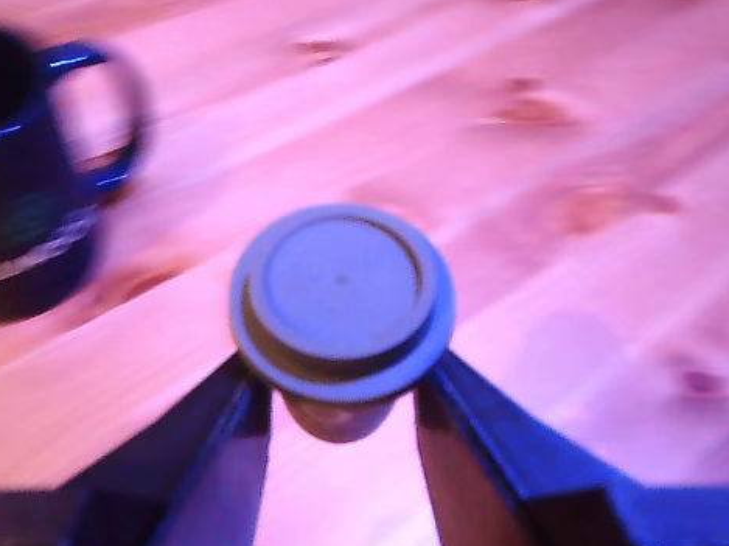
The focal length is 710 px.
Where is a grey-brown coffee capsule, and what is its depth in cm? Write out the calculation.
Location: (342, 302)
Endpoints: (232, 280), (452, 330)
Apparent span = sqrt((452 - 232)^2 + (330 - 280)^2) = 226 px
Physical span ≈ 3.4 cm
Depth = focal length * physical span / apparent span = 710 * 3.4 / 226 = 10.7 cm
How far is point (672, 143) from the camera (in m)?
0.388
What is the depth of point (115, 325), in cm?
29.5
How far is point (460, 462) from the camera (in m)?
0.095
